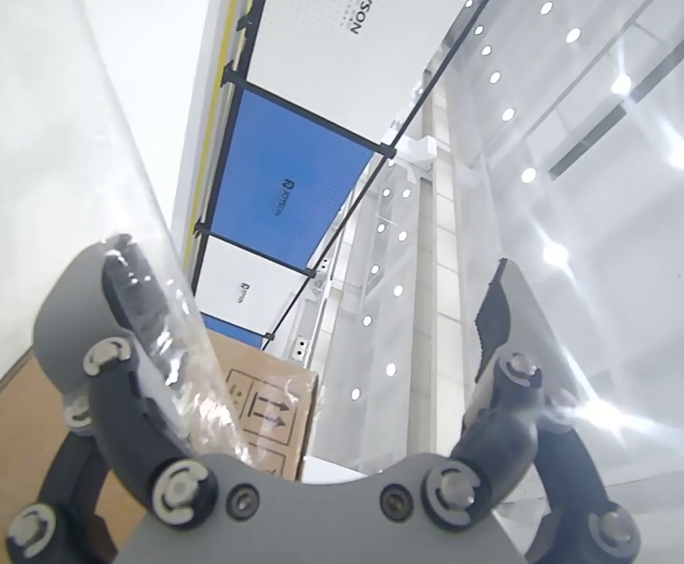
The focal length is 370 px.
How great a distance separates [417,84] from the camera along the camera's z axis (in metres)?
1.952

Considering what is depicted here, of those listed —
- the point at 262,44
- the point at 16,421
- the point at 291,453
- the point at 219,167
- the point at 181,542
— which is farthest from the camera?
the point at 219,167

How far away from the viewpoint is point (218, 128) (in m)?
2.349

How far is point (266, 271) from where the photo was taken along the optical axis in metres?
3.403

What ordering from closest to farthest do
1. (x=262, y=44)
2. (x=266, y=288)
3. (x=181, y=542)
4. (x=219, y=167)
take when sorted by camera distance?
(x=181, y=542) → (x=262, y=44) → (x=219, y=167) → (x=266, y=288)

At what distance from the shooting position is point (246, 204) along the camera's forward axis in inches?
111.05

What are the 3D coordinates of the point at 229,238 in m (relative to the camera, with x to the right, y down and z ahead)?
(-0.988, -0.383, 3.157)

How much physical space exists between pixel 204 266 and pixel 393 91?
7.922 feet

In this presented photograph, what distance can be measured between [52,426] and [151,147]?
5.899 feet

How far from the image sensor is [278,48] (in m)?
1.910

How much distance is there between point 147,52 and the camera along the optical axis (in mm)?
1248

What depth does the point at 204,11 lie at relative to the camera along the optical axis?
4.825ft

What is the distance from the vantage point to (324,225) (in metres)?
2.860

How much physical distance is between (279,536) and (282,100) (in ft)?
7.881

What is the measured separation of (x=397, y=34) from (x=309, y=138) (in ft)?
2.641

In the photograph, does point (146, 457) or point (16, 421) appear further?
point (16, 421)

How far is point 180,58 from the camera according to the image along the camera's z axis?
148.2cm

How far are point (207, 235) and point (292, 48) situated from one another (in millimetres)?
1797

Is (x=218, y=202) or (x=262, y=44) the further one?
(x=218, y=202)

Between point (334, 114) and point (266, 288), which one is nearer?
point (334, 114)

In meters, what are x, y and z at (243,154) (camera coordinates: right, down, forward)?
(-0.695, -0.902, 2.476)

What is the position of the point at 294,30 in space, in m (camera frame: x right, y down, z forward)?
(-0.255, -1.365, 1.827)

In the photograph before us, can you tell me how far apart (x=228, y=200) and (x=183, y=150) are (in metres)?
0.802
